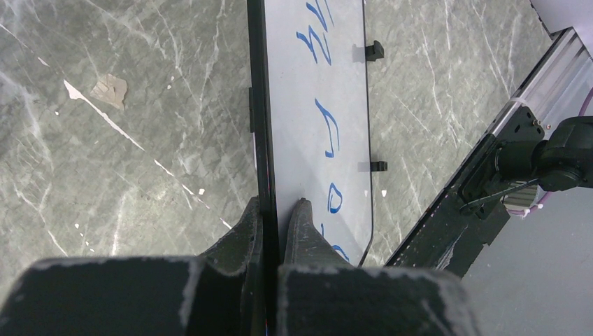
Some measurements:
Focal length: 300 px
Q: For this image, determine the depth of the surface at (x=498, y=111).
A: 0.491 m
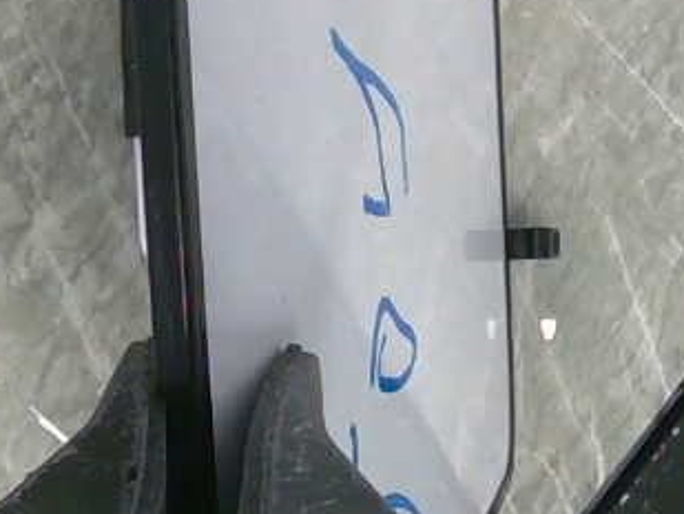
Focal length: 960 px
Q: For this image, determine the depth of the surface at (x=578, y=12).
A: 0.434 m
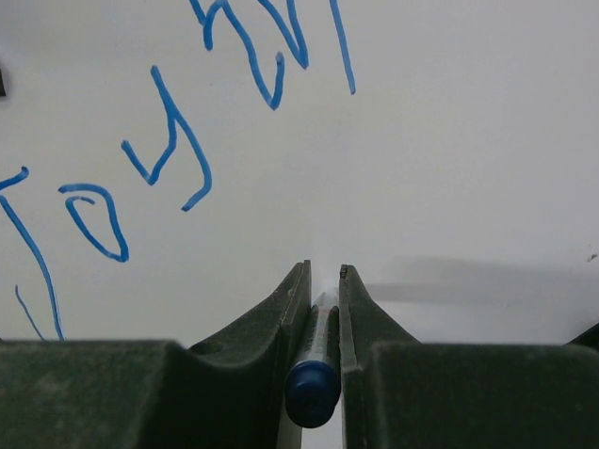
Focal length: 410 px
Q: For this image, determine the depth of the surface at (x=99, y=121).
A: 0.187 m
